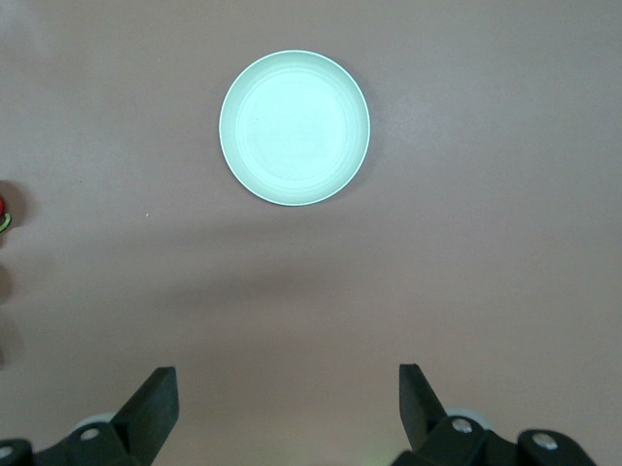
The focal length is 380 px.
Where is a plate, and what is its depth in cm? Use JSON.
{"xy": [294, 125], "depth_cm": 57.8}
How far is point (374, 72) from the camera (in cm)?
56.1
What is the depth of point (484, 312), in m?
0.62
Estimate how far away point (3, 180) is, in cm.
61.8
